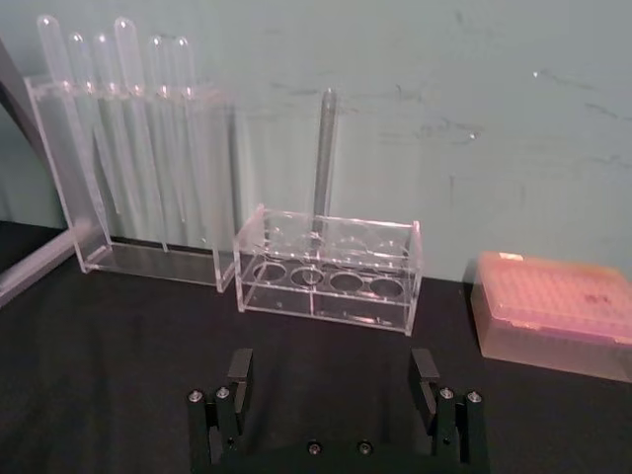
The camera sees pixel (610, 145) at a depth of 12.4 inches.
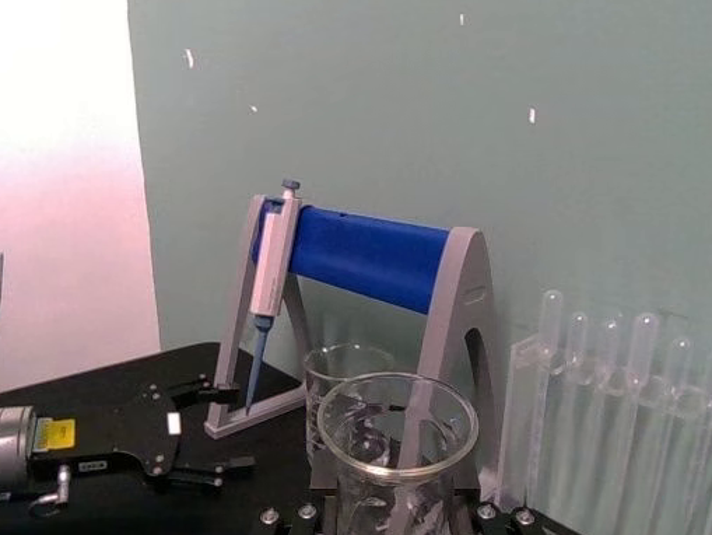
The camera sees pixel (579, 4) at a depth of 16.4 inches.
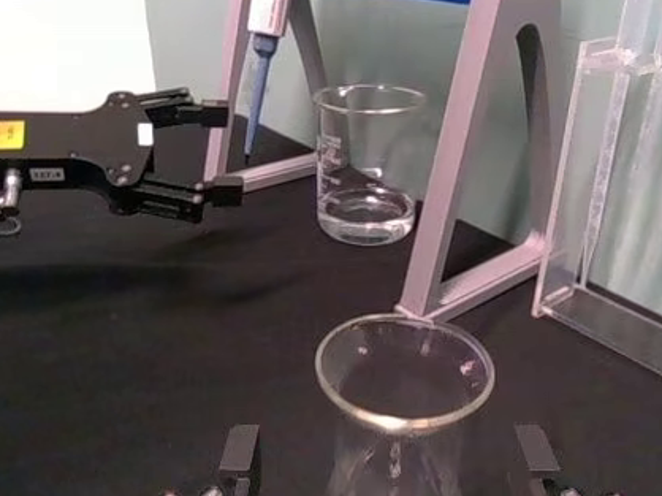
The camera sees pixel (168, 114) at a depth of 16.4 inches.
